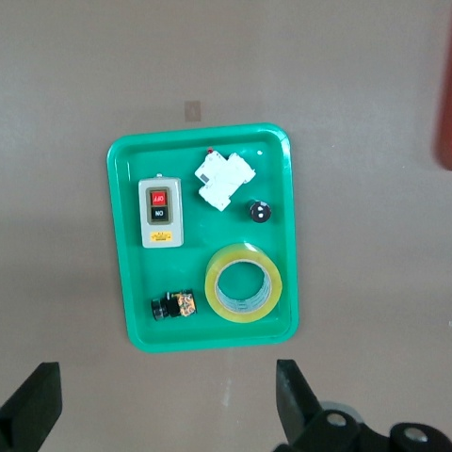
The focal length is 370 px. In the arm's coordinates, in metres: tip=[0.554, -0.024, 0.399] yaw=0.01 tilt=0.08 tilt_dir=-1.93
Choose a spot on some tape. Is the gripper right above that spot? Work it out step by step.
Tape: pixel (243, 311)
Where the gripper would land: (194, 227)
Error right in the picture ~ 0.071 m
Error up in the picture ~ -0.119 m
Picture right, in the arm's axes = (cos(yaw), sin(yaw)) = (cos(0.01), sin(0.01)) = (1.000, 0.010)
Picture up, in the arm's axes = (-sin(yaw), cos(yaw)) = (-0.010, 1.000)
Move = error right * picture right + error up * picture up = 0.071 * (1.000, 0.010) + (-0.119) * (-0.010, 1.000) = (0.072, -0.118) m
New position = tip + move = (0.554, -0.024) + (0.072, -0.118) = (0.626, -0.142) m
Distance to move = sqrt(0.072**2 + (-0.118)**2) = 0.138 m
Lined up (within 0.02 m)? 0.138 >= 0.02, so no
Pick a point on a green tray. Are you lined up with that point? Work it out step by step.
Green tray: pixel (151, 272)
Where the gripper would land: (194, 227)
Error right in the picture ~ -0.069 m
Error up in the picture ~ -0.069 m
Picture right, in the arm's axes = (cos(yaw), sin(yaw)) = (cos(0.01), sin(0.01)) = (1.000, 0.010)
Picture up, in the arm's axes = (-sin(yaw), cos(yaw)) = (-0.010, 1.000)
Move = error right * picture right + error up * picture up = -0.069 * (1.000, 0.010) + (-0.069) * (-0.010, 1.000) = (-0.068, -0.070) m
New position = tip + move = (0.554, -0.024) + (-0.068, -0.070) = (0.486, -0.094) m
Distance to move = sqrt((-0.068)**2 + (-0.070)**2) = 0.098 m
Lined up (within 0.02 m)? 0.098 >= 0.02, so no
